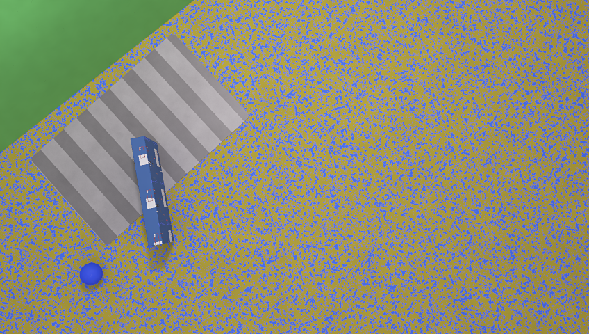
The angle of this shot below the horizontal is 85°.
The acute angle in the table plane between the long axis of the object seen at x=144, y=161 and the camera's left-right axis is 79°.
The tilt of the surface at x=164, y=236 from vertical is 1°.
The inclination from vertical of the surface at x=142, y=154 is 90°.
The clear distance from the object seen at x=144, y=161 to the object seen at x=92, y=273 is 11 cm.
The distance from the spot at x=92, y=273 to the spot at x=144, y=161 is 23 cm.
